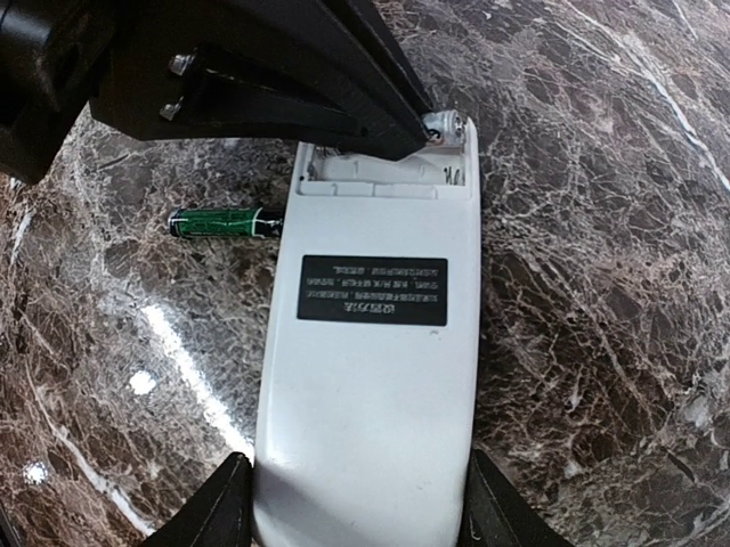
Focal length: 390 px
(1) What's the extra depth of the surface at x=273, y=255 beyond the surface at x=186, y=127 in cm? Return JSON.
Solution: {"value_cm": 3.2}
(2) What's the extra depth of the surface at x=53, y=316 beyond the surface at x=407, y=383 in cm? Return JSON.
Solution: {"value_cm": 3.9}
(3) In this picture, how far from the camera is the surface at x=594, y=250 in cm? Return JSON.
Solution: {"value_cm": 10.9}
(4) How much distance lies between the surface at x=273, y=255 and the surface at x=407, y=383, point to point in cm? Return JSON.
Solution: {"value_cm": 5.9}
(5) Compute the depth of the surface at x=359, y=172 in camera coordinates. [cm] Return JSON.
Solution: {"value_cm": 10.7}
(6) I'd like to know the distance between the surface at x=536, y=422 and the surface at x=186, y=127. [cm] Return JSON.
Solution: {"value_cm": 12.4}
